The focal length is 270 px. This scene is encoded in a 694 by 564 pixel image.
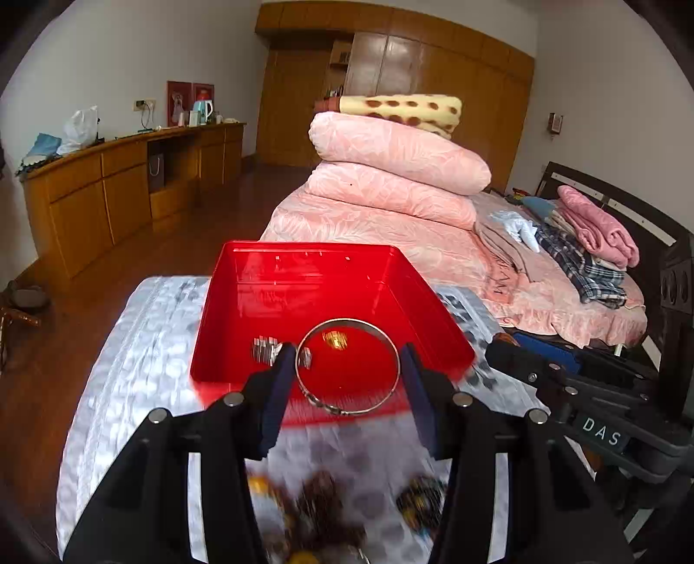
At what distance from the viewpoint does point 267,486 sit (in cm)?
15.4

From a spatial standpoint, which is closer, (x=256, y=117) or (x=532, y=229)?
(x=532, y=229)

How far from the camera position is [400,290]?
0.382 meters

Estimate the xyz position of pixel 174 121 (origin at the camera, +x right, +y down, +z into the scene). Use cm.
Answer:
(-159.1, -149.6, 169.8)

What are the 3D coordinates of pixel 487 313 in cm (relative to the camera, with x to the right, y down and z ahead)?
(23.5, 4.8, 40.9)

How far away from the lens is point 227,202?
77.03 inches

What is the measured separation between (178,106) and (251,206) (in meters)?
1.315

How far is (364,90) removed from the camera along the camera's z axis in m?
2.591

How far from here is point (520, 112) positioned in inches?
93.57

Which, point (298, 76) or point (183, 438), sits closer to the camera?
point (183, 438)

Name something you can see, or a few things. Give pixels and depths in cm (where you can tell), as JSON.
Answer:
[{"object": "red box", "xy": [304, 295], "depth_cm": 36.9}, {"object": "pink bed", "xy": [391, 226], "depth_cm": 81.9}, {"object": "silver bangle", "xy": [347, 369]}]

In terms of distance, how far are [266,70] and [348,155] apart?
12.015 feet

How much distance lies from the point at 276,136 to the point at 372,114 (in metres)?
3.310

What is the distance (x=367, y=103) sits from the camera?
77.3 cm

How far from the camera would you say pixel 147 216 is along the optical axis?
1345 mm

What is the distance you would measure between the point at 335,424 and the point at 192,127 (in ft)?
7.036

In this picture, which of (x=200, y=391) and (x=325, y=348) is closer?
(x=200, y=391)

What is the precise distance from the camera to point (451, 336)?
0.266 m
